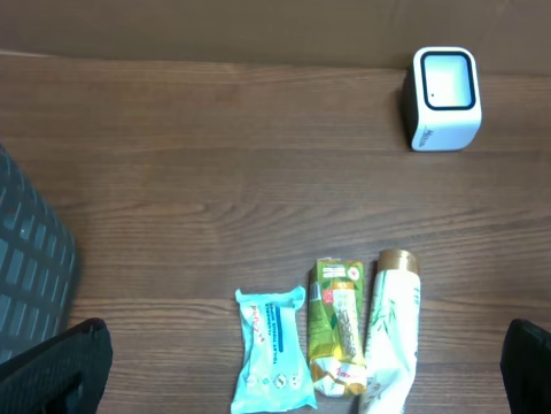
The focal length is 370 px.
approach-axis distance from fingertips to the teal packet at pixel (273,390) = 17.9 cm
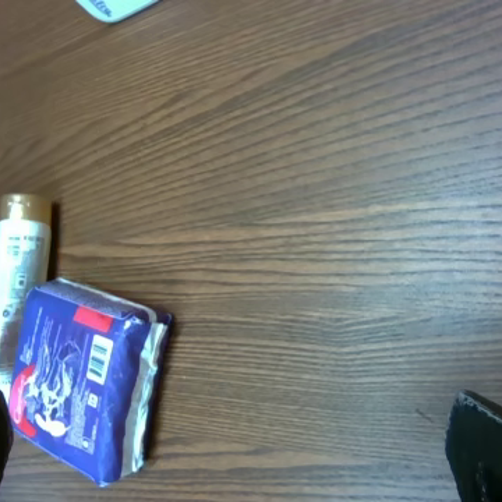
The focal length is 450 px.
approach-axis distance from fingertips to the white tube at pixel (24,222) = 30.9 cm
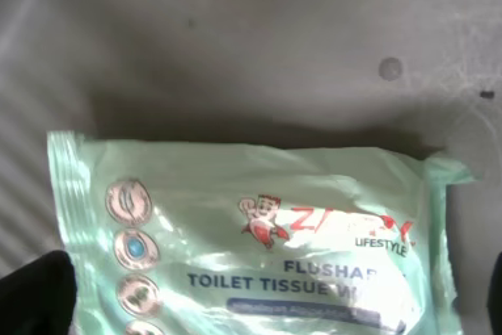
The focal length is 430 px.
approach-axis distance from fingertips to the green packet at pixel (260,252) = 1.8 cm
